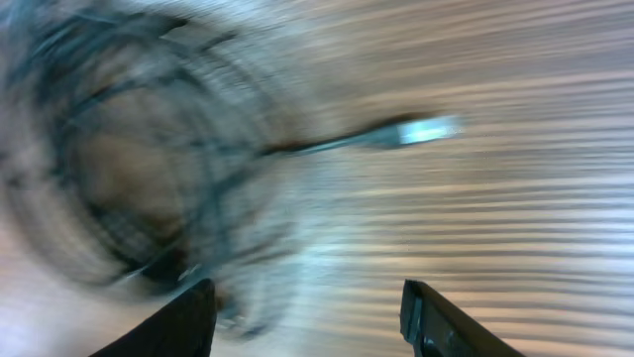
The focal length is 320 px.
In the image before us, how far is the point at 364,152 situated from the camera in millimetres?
119

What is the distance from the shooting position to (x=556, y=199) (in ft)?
0.336

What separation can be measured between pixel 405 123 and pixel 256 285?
119 mm

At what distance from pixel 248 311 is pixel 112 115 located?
0.422 feet

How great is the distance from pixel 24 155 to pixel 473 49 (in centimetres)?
25.0

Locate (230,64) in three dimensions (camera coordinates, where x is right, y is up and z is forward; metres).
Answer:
(-0.032, 0.043, 0.122)

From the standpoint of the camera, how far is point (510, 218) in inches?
4.34

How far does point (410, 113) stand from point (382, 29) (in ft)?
0.092

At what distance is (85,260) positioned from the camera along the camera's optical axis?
22.8cm

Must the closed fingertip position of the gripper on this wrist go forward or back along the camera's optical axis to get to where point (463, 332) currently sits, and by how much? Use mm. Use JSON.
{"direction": "back", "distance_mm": 31}

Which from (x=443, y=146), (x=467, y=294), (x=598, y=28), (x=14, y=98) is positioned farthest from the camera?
(x=14, y=98)

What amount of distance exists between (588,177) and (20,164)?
0.291 meters

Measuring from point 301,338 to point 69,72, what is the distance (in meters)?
0.183

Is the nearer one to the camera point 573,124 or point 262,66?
point 573,124

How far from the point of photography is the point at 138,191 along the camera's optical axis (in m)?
0.173

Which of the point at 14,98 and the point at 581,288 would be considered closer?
the point at 581,288

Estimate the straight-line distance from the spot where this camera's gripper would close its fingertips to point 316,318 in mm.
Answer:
85

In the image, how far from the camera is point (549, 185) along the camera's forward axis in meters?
0.101

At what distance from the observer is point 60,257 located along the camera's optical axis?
24.1 centimetres

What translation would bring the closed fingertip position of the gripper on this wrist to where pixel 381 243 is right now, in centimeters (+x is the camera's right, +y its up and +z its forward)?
(2.8, 0.7, 3.9)

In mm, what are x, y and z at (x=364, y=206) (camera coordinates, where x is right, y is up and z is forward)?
(20, -12, 129)

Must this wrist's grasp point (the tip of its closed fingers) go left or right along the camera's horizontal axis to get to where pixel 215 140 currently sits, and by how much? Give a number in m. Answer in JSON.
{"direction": "left", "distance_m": 0.043}

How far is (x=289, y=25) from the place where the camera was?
0.354 ft

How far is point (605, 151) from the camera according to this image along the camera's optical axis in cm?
9.2

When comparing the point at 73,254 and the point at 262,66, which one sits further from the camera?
the point at 73,254

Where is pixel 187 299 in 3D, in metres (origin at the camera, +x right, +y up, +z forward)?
(-0.030, -0.029, 0.077)

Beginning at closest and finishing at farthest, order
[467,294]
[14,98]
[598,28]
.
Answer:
1. [598,28]
2. [467,294]
3. [14,98]
